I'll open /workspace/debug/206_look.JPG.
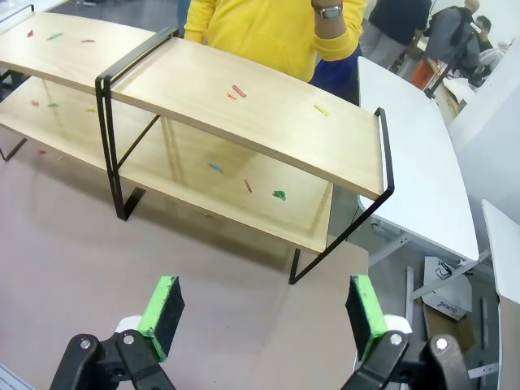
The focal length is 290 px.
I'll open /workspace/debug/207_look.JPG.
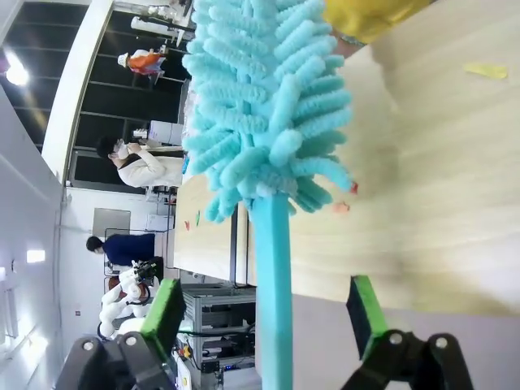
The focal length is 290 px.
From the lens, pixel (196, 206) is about 57.0 centimetres away.
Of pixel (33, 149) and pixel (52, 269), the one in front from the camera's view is pixel (33, 149).
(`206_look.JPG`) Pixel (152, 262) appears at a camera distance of 57.1 centimetres.
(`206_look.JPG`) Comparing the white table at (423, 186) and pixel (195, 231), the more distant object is the white table at (423, 186).
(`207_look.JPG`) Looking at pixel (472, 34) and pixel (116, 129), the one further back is pixel (116, 129).
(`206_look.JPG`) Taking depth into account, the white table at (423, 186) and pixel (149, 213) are 93.0 centimetres apart.
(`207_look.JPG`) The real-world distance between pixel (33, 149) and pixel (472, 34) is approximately 421.5 centimetres.
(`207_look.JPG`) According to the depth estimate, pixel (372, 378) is 7.1 centimetres from the camera.
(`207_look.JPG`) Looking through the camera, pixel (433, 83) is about 15.7 centimetres away.
